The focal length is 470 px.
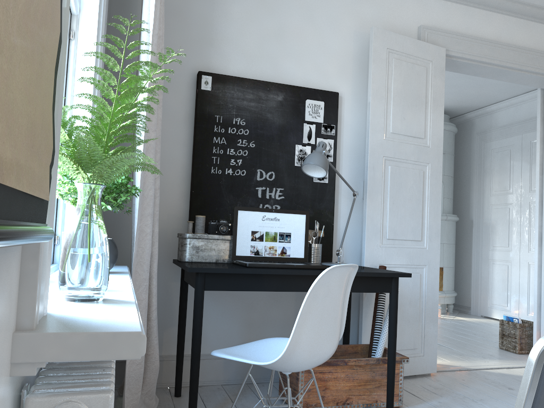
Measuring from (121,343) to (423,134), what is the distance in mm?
2988

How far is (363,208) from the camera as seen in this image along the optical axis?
3.09 m

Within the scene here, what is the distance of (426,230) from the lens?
3.30 meters

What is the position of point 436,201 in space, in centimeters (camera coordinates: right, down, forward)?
(117, -8, 335)

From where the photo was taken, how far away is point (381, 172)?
3.13 metres

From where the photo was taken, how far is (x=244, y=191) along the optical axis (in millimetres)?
2941

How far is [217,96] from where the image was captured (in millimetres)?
2911

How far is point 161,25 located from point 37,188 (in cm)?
175

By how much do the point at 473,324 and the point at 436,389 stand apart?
292cm

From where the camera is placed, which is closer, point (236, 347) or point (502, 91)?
point (236, 347)

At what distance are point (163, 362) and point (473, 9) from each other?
3384mm

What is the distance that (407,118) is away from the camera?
128 inches

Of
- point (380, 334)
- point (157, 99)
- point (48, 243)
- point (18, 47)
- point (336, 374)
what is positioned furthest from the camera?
point (380, 334)

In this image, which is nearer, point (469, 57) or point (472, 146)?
point (469, 57)

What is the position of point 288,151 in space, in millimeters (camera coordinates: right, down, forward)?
(108, -397, 3042)

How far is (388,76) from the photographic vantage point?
3.19 metres

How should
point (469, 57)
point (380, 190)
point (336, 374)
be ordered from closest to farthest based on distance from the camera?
1. point (336, 374)
2. point (380, 190)
3. point (469, 57)

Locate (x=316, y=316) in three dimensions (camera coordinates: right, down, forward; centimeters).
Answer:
(16, 38, 171)

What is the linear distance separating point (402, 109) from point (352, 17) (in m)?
0.73

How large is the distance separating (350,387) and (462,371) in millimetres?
1380

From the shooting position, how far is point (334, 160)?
3.14 m

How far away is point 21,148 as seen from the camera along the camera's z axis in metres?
0.48

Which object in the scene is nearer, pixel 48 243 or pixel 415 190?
pixel 48 243
